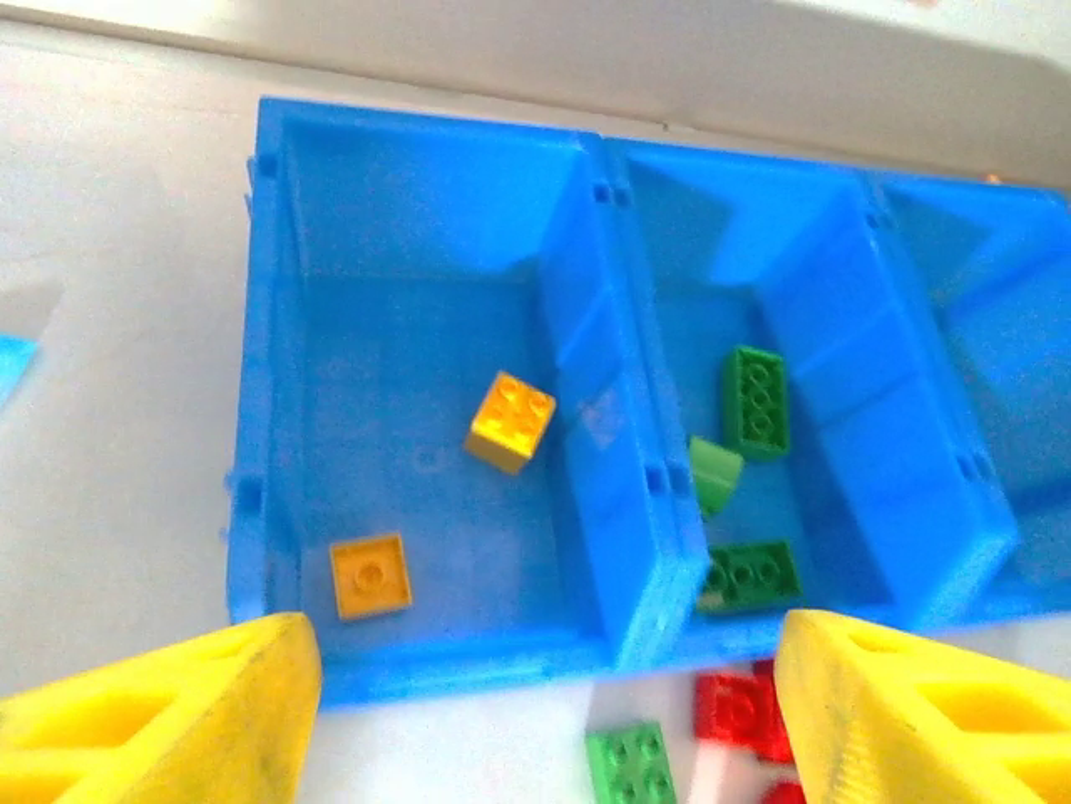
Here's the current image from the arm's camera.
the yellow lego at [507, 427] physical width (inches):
1.3
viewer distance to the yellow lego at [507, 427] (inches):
12.5
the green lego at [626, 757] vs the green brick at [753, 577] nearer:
green lego
